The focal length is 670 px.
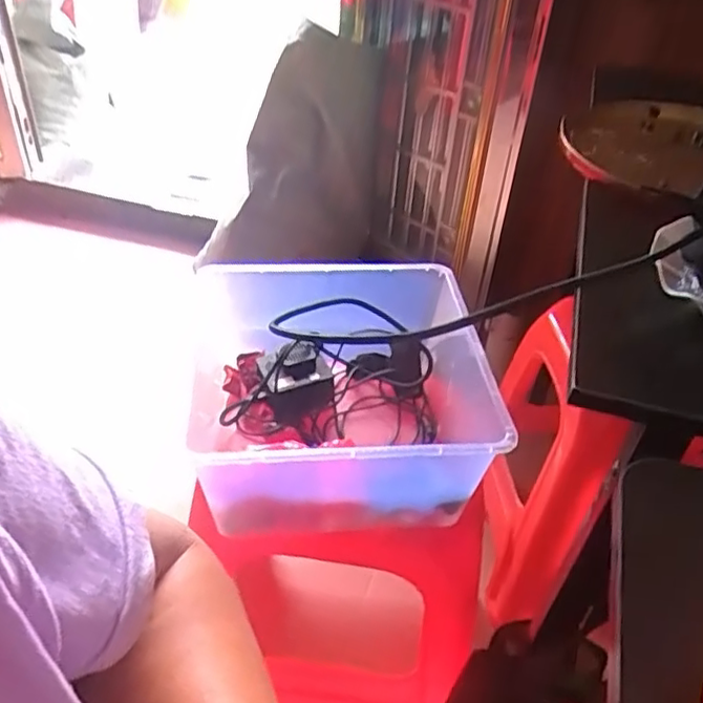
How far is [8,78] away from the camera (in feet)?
6.026

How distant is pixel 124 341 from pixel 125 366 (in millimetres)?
107

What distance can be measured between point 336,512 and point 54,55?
2087 millimetres

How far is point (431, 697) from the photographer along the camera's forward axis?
86.1cm

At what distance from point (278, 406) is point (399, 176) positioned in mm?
956

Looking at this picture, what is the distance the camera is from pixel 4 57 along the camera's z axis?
71.13 inches

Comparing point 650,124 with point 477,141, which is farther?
point 477,141

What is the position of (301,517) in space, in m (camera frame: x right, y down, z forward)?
(-0.049, 0.162, 0.655)

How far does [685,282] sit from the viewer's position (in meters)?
0.518

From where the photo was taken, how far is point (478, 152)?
1320mm

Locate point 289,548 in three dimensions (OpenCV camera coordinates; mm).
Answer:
(-67, 211, 718)

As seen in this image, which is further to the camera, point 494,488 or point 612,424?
point 494,488

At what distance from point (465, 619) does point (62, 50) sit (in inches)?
84.06

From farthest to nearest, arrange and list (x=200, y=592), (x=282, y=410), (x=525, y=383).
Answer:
(x=525, y=383) → (x=282, y=410) → (x=200, y=592)

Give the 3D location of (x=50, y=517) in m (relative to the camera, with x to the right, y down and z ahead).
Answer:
(-0.112, 0.062, 0.251)

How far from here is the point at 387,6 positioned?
1268mm

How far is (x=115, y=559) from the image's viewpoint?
27.4 cm

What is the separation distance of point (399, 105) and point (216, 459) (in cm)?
107.8

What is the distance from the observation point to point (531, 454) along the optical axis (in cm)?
136.4

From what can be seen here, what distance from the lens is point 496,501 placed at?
1.110m

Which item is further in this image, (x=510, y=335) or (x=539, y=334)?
(x=510, y=335)

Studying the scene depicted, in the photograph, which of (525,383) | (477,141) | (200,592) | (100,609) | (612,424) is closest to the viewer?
(100,609)

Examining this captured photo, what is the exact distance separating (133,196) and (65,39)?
52.4 cm
